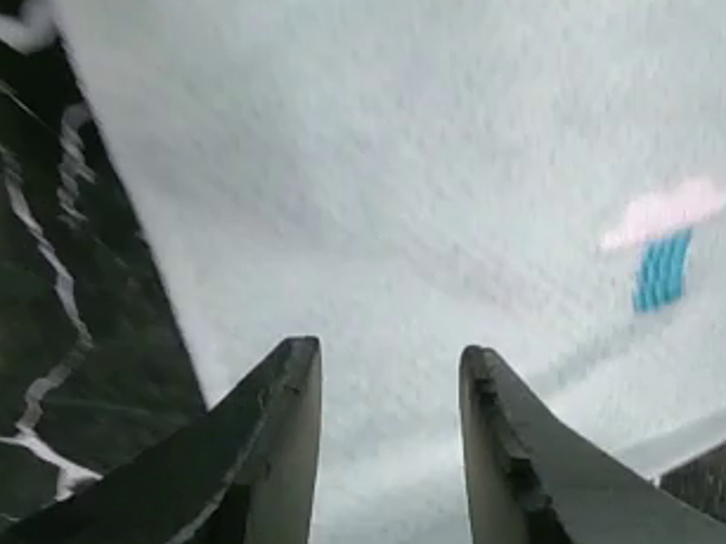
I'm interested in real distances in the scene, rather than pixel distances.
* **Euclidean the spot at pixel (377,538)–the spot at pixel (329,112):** 11.8 centimetres.
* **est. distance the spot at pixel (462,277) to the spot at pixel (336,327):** 3.2 centimetres.
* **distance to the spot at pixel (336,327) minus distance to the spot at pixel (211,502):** 13.2 centimetres.
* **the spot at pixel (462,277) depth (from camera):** 21.8 centimetres.
